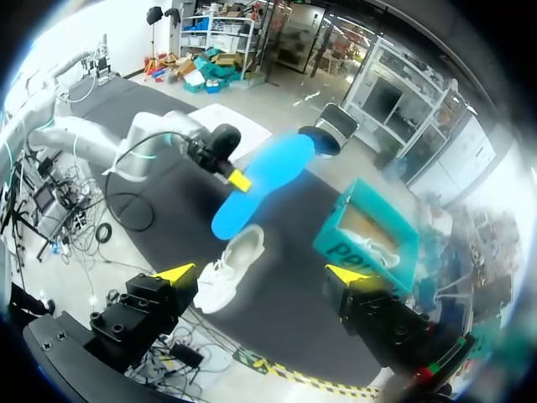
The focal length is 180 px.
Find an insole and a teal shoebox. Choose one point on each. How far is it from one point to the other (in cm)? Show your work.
Insole: pixel (280, 163), depth ~ 32.0 cm
Teal shoebox: pixel (361, 211), depth ~ 70.1 cm
Gap in the image plane ~ 41.8 cm
Depth gap = 70.1 - 32.0 = 38.1 cm
Total distance = sqrt(gap in the image plane**2 + depth gap**2) = sqrt(41.8**2 + 38.1**2) = 56.6 cm
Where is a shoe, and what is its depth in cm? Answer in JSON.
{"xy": [219, 280], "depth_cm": 39.6}
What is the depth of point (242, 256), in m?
0.459
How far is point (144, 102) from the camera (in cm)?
88.6
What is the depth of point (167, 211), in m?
0.550
